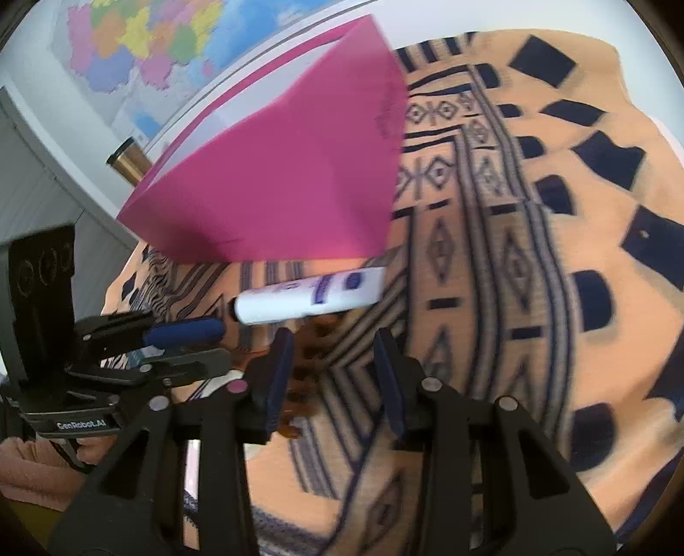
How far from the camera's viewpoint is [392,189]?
0.171 m

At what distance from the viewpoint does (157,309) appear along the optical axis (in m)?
0.261

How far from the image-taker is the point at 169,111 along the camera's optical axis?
40.2 centimetres

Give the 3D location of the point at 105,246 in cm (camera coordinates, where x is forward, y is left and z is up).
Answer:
(100.6, 128.4, 15.7)

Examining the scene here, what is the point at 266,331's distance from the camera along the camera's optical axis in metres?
0.167

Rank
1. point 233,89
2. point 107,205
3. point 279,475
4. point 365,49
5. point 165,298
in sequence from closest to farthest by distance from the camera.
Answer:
1. point 279,475
2. point 365,49
3. point 165,298
4. point 233,89
5. point 107,205

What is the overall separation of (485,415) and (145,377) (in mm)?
142

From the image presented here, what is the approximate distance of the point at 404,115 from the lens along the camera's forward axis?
21.3 cm

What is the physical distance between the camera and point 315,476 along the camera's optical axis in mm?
101

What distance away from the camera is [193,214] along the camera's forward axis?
0.165 m

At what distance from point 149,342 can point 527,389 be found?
21.4 cm

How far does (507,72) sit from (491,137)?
0.400 feet

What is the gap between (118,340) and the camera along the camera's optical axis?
0.133m

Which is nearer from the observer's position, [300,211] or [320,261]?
[300,211]

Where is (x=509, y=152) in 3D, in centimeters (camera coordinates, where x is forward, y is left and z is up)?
(14.8, -12.2, 8.9)

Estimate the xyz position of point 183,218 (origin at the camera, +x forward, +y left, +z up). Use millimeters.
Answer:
(175, 122, 45)

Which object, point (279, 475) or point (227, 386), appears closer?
point (227, 386)

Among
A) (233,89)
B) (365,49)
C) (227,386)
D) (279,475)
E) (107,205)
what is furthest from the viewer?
(107,205)

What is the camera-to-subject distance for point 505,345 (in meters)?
0.097

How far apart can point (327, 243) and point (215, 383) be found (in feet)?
0.384

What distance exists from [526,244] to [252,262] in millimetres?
202

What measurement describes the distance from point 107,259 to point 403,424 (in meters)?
1.612

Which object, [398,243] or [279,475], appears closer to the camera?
[279,475]
